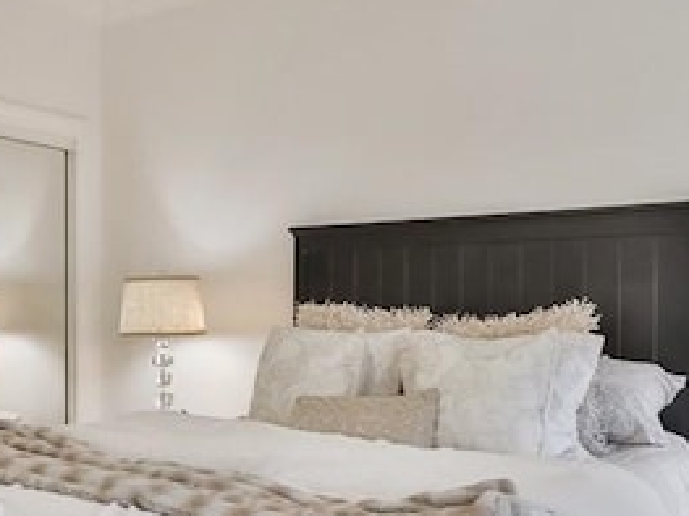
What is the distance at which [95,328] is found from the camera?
4348mm

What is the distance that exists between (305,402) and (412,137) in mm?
1313

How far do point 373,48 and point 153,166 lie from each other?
123 centimetres

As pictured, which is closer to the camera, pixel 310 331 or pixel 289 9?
pixel 310 331

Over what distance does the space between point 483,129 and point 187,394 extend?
177cm

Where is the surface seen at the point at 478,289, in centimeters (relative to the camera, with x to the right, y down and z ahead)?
(48, 13, 335)

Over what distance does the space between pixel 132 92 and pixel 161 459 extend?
107 inches

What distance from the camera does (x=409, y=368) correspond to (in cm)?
281

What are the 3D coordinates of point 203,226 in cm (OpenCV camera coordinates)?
(-67, -14, 412)

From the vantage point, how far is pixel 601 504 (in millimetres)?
1866

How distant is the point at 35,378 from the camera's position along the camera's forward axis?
3987 millimetres

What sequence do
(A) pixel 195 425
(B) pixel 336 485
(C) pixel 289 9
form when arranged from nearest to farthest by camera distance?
(B) pixel 336 485
(A) pixel 195 425
(C) pixel 289 9

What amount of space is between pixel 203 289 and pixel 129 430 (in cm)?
168

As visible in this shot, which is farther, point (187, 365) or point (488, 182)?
point (187, 365)

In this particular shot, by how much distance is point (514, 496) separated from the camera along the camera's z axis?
167 centimetres

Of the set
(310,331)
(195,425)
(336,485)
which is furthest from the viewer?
(310,331)

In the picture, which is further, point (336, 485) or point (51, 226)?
point (51, 226)

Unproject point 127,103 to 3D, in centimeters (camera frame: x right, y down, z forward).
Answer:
(-109, -76, 436)

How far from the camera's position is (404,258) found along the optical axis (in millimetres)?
3510

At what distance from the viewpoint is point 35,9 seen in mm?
4087

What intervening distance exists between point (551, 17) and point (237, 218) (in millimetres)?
1517

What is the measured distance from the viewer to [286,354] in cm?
308

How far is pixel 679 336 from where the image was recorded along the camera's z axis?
3.04 metres
